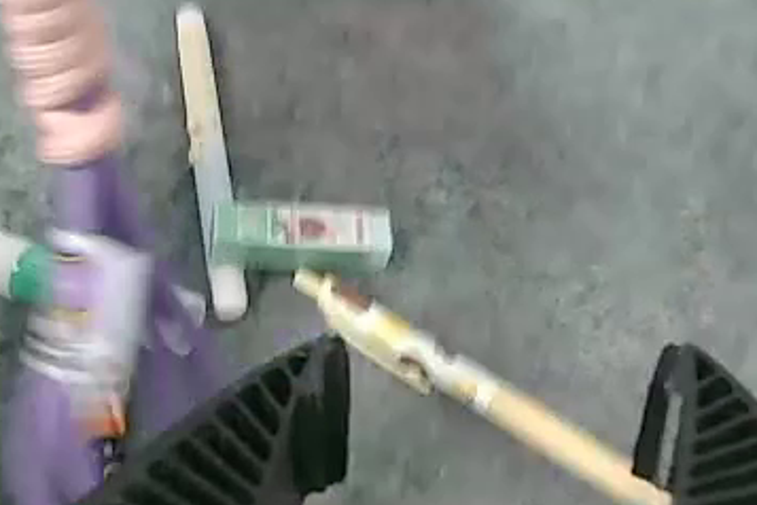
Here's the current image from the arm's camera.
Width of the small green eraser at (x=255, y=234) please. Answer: about 0.021 m
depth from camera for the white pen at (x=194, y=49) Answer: about 0.379 m
